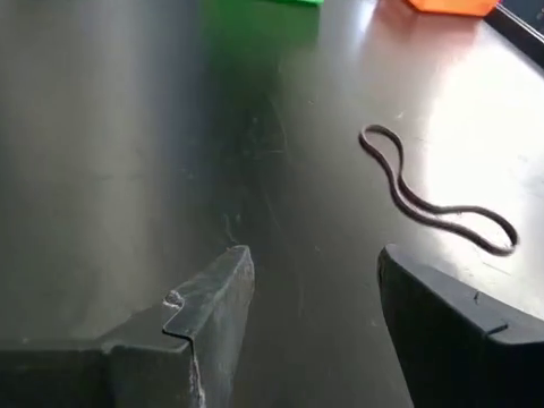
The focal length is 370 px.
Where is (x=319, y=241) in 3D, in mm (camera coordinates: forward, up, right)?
(203, -21, 26)

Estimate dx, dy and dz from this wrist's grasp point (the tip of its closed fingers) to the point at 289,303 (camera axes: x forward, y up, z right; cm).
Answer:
(6.7, -2.9, -0.6)

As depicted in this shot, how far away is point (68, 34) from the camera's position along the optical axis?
0.287 meters

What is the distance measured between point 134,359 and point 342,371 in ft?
0.456

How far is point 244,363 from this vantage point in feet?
0.505

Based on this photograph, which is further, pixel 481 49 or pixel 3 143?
pixel 481 49

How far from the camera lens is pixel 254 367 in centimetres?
15.4

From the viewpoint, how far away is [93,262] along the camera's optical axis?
6.70 inches

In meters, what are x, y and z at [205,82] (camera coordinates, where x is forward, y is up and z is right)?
(0.281, 0.092, -0.050)

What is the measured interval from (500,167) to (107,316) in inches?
11.53

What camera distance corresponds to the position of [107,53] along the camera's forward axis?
10.99 inches

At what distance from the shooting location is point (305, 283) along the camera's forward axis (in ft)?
0.603

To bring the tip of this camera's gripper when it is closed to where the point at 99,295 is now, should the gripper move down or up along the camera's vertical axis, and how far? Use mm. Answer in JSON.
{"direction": "down", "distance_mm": 21}

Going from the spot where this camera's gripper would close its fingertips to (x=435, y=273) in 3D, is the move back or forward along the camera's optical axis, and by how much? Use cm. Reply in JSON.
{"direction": "back", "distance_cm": 2.6}

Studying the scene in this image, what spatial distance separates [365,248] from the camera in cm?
20.6

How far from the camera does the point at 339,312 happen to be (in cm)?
17.7

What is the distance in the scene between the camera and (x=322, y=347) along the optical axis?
0.539ft

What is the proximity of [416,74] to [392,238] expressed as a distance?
0.730 feet

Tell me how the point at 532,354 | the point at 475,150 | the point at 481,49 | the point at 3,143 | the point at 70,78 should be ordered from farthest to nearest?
the point at 481,49, the point at 475,150, the point at 70,78, the point at 3,143, the point at 532,354

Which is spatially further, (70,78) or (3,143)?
(70,78)

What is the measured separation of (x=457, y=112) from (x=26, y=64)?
13.53 inches

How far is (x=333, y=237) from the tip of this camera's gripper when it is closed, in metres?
0.100

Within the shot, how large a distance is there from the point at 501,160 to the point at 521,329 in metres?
0.281

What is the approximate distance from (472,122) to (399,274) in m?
0.292

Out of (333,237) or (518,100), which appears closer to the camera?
(333,237)

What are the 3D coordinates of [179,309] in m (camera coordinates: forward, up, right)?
(0.067, -0.019, -0.017)

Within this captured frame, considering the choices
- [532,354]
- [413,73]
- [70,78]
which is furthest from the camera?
[413,73]
